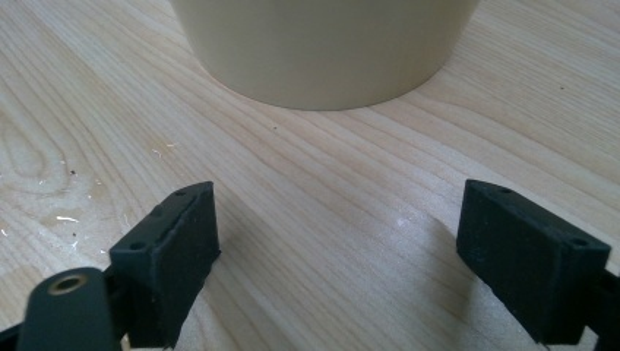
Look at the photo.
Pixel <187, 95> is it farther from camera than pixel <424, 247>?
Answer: Yes.
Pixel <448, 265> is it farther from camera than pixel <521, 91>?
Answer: No.
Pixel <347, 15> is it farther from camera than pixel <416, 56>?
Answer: No.
